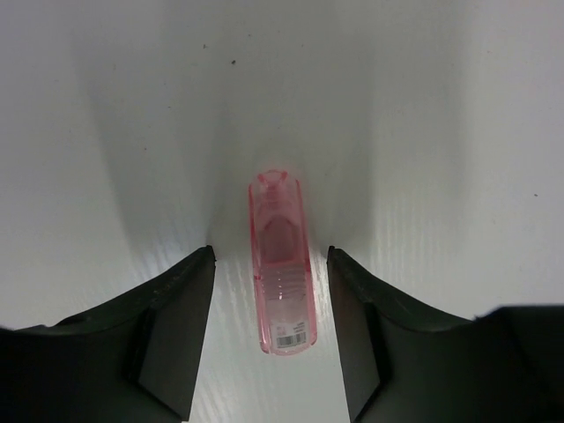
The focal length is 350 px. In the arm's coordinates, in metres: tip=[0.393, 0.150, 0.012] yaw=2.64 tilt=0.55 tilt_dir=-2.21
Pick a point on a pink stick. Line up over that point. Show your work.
Pink stick: at (280, 264)
Spot straight below the gripper: (269, 254)
Offset right in the picture ≈ 0.004 m
Offset up in the picture ≈ 0.000 m
Picture right, in the arm's axes = (cos(yaw), sin(yaw)) = (cos(2.64), sin(2.64)) = (-0.877, 0.481)
Picture up, in the arm's axes = (-sin(yaw), cos(yaw)) = (-0.481, -0.877)
Move = offset right * picture right + offset up * picture up = 0.004 * (-0.877, 0.481) + 0.000 * (-0.481, -0.877) = (-0.004, 0.002) m
New position = tip + move = (0.393, 0.150) + (-0.004, 0.002) = (0.389, 0.152) m
Distance to move = sqrt((-0.004)^2 + 0.002^2) = 0.004 m
Lined up before moving (within 0.02 m)? 0.004 < 0.02, so yes
